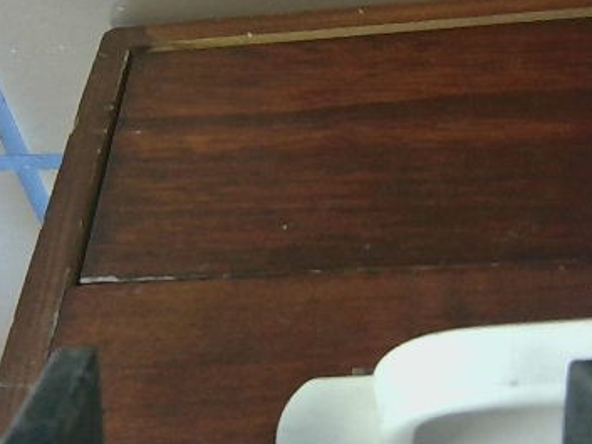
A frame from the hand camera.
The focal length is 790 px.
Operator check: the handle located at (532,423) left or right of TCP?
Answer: right
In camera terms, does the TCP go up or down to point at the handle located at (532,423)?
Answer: down
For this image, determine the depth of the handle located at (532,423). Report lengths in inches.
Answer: approximately 6.2 in
